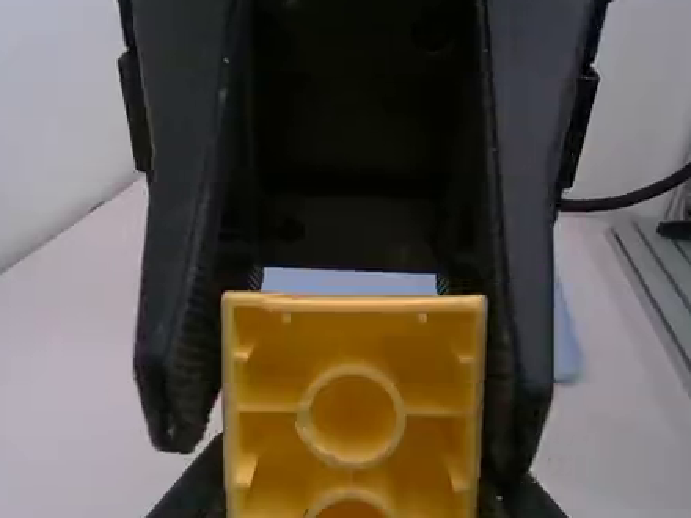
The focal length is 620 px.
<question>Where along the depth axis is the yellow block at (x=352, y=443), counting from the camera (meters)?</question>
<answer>I'd estimate 0.073 meters.</answer>
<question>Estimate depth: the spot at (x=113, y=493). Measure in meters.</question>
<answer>About 0.397 meters from the camera.</answer>
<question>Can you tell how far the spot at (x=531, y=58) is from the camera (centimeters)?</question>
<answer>I'd say 9.3 centimeters.</answer>
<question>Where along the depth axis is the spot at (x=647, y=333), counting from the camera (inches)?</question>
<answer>25.9 inches or so.</answer>
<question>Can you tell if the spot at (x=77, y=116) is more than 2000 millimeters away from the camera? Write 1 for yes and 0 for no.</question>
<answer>0</answer>
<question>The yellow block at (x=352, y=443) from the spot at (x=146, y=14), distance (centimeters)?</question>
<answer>That's roughly 7.3 centimeters.</answer>
